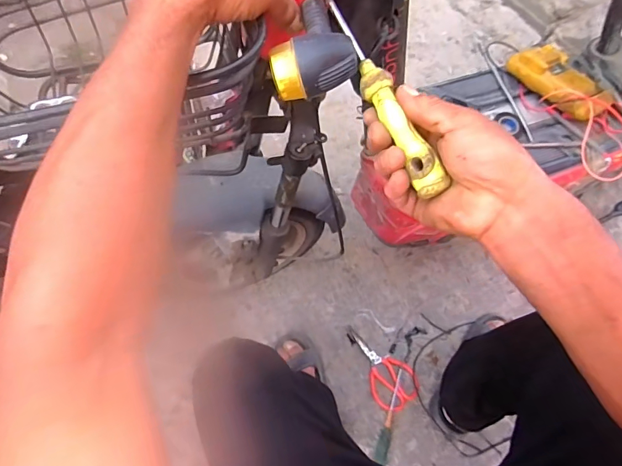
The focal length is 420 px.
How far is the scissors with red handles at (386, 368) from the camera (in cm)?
93.0
